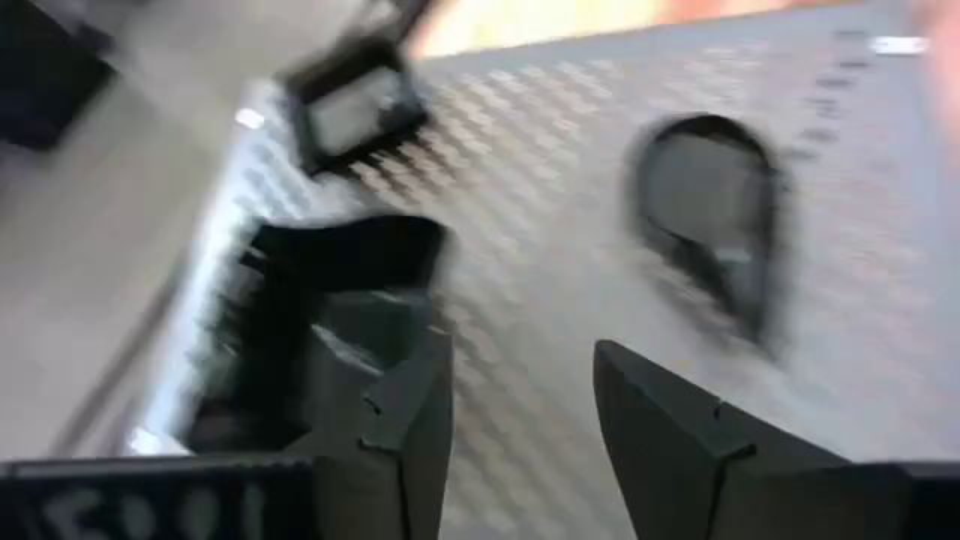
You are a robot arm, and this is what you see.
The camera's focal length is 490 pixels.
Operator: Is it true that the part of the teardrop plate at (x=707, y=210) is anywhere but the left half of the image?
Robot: Yes
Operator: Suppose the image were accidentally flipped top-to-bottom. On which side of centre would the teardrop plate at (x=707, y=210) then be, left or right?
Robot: Right
